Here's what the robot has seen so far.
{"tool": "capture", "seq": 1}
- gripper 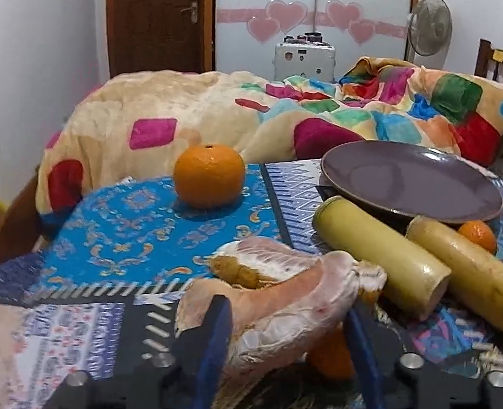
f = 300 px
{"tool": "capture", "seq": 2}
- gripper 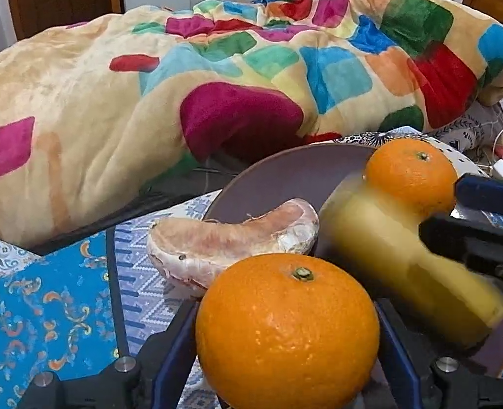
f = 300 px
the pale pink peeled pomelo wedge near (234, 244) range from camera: 143 millimeters
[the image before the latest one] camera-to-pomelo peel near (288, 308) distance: 108 millimeters
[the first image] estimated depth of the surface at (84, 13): 1785 millimeters
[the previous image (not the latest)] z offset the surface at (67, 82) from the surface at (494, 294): 1602 millimeters
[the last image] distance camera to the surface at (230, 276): 97 millimeters
